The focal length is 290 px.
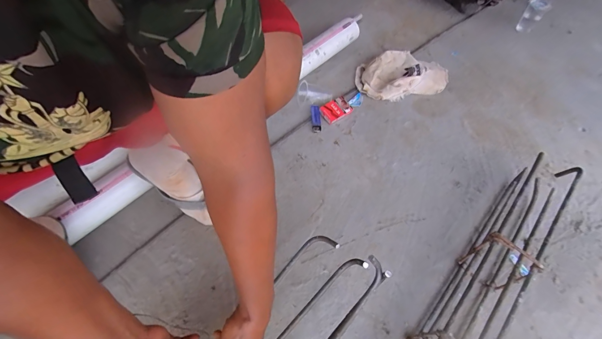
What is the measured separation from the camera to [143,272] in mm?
600

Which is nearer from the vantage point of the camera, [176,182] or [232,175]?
[232,175]

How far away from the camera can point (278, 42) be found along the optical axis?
0.298 m

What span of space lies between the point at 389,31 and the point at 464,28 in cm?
30.9

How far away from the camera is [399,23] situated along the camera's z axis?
117.1 cm

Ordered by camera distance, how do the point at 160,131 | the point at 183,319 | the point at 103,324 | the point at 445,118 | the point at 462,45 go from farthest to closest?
the point at 462,45
the point at 445,118
the point at 183,319
the point at 160,131
the point at 103,324

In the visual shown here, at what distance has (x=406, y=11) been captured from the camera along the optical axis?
49.01 inches

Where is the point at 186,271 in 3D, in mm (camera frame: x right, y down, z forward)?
(-233, 208, 600)

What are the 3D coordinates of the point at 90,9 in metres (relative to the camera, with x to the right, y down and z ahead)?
(-0.128, -0.097, 0.180)

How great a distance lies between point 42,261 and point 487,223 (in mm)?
780

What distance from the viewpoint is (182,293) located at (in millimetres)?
581

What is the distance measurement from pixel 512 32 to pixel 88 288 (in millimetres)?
1551

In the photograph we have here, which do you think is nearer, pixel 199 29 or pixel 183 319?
pixel 199 29

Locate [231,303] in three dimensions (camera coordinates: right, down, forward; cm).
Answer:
(-13.4, 25.8, 56.8)

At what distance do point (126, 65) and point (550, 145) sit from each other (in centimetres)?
97.0

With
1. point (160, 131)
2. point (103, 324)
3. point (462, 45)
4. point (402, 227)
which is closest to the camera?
point (103, 324)

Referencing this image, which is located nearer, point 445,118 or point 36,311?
point 36,311

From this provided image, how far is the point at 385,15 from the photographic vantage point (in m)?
1.271

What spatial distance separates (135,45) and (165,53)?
2.7 cm

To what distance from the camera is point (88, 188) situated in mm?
339

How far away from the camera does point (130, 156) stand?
0.611 meters

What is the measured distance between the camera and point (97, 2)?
6.93 inches

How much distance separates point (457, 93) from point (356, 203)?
0.539m
